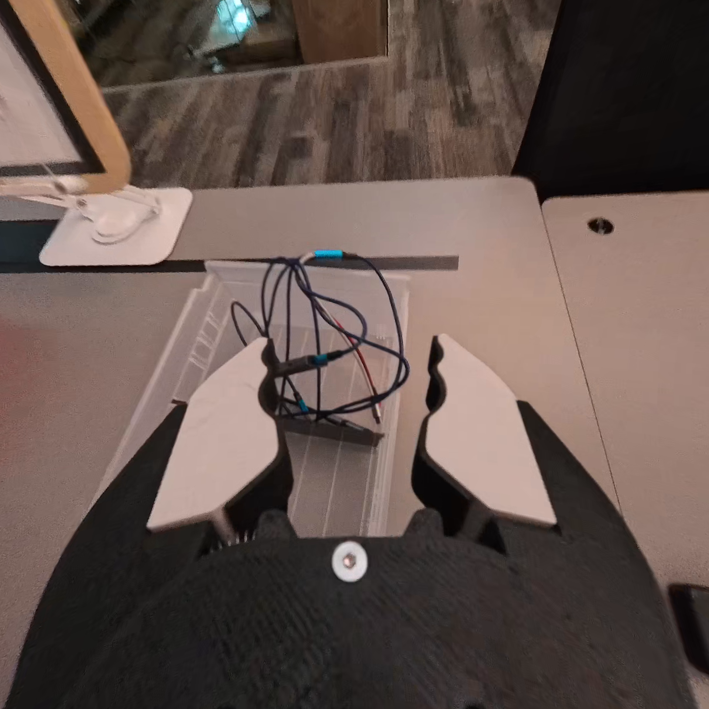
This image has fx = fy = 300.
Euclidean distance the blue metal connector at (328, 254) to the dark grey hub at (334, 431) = 17.0 cm
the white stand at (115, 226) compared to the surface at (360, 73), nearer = The white stand at (115, 226)
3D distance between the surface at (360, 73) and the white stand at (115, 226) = 231.6 cm
